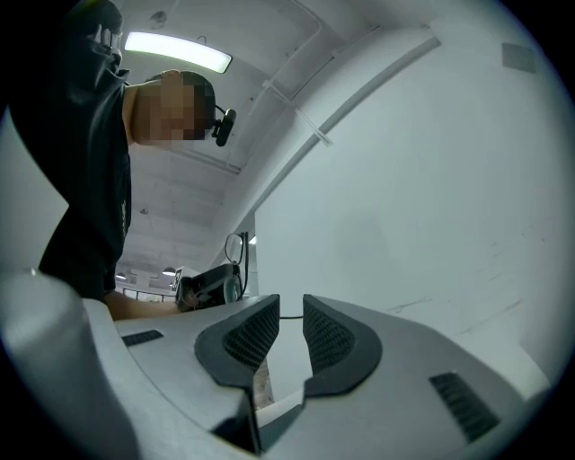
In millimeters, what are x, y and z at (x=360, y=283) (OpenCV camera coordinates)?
(288, 221, 490)

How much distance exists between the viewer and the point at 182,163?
204.0 centimetres

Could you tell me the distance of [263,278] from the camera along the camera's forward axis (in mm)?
1055

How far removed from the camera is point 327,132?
0.818 m

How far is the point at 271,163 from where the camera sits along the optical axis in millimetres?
1345

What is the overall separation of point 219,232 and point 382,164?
2.930 meters

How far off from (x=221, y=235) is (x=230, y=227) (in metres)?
0.614

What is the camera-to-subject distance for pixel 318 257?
68.8cm

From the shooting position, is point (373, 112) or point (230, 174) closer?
point (373, 112)

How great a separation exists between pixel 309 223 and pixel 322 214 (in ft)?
0.338

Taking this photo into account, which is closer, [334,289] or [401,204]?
[401,204]

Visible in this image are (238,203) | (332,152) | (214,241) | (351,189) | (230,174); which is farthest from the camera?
(214,241)

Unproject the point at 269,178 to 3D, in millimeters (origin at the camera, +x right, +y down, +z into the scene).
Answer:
(-192, -477, 1227)

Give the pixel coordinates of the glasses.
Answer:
(236, 248)

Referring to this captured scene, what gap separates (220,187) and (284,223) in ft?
8.296

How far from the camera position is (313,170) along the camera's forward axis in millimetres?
863

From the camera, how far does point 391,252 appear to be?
427 millimetres

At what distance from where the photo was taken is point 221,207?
3111 millimetres
